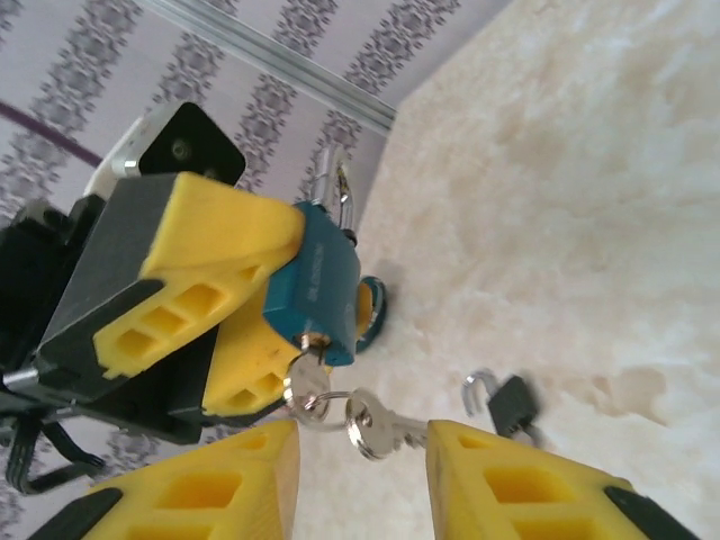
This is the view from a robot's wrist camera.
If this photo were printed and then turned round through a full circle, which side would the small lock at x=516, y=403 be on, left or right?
Right.
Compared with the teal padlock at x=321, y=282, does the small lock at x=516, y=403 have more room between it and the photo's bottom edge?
No.
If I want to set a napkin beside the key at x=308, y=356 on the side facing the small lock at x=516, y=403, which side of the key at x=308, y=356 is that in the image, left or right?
Right.
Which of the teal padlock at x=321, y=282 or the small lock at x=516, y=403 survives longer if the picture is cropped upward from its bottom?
The teal padlock.
